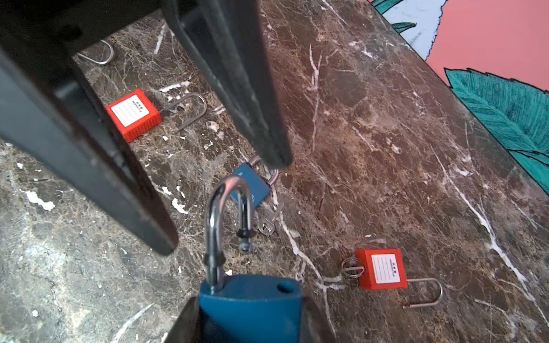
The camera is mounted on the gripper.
The blue padlock at <251, 316> appears at a camera distance of 79 millimetres.
Between the blue padlock at <251, 316> and pixel <167, 323>, the distance is 185 millimetres.
Between pixel <413, 332> and pixel <44, 111>, the nearer to the camera turns out to be pixel <44, 111>.
The image puts pixel <139, 245> at a depth of 224 millimetres.
In camera coordinates, pixel <376, 284> has a depth of 264 millimetres.
Pixel <449, 298> sits 307 millimetres from the camera.
The camera is separated from pixel <167, 323> by 212 millimetres.
